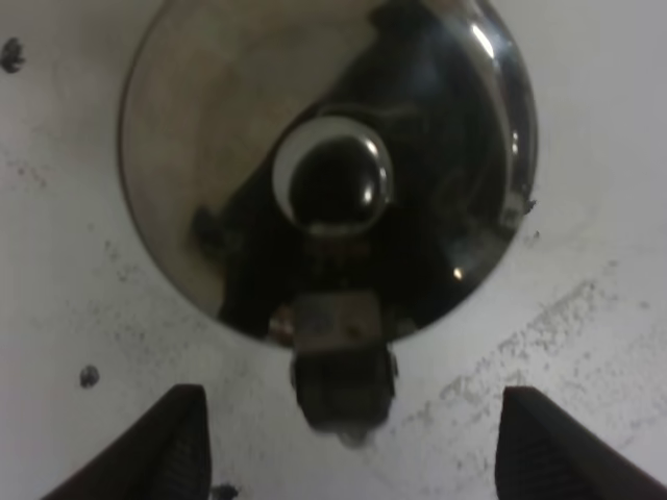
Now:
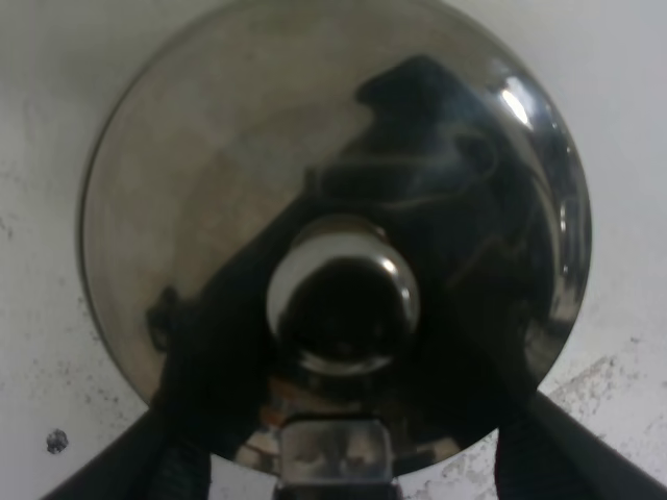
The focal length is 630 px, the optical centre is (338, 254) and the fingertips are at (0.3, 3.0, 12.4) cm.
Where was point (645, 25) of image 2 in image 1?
out of view
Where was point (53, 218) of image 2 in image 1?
[82, 168]
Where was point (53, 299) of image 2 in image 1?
[83, 244]
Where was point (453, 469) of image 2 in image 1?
[451, 391]
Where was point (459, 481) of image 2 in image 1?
[456, 401]
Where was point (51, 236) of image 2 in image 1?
[81, 186]
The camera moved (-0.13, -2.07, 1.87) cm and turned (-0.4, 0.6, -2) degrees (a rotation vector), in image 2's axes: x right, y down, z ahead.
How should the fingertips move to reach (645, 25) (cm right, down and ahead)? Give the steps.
In image 1: out of view, so can't triangulate
Depth ≈ 16.8 cm
Right of the camera = (x − centre x) × depth ÷ focal length = (645 − 338) × 16.8 ÷ 630 = 8.2 cm
Down from the camera = (y − centre y) × depth ÷ focal length = (25 − 254) × 16.8 ÷ 630 = -6.1 cm
Offset = (right, down, depth) − fingertips = (8.2, -6.1, 16.8) − (0.3, 3.0, 12.4) = (7.9, -9.1, 4.4) cm
Between the fingers? no
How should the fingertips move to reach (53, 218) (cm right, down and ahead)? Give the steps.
In image 1: (82, 168)
Lens distortion: small
Without the rotation = (82, 168) rotated by (0.4, -0.6, 2) degrees = (77, 154)
Disparity in y = 154 − 218 = -64 px
Pixels from centre = 154 − 254 = -100 px
Depth = (focal length × move down − pixels from centre × move ahead) ÷ disparity = (630 × (-2.07) − (-100) × 1.87) ÷ (-64) = (-1304.1 − (-187)) ÷ (-64) = -1117.1 ÷ (-64) = 17.5 cm
Right of the camera = (x − centre x) × depth ÷ focal length = (53 − 338) × 17.5 ÷ 630 = -7.9 cm
Down from the camera = (y − centre y) × depth ÷ focal length = (218 − 254) × 17.5 ÷ 630 = -1.0 cm
Offset = (right, down, depth) − fingertips = (-7.9, -1.0, 17.5) − (0.3, 3.0, 12.4) = (-8.2, -4.0, 5.1) cm
Between the fingers? no
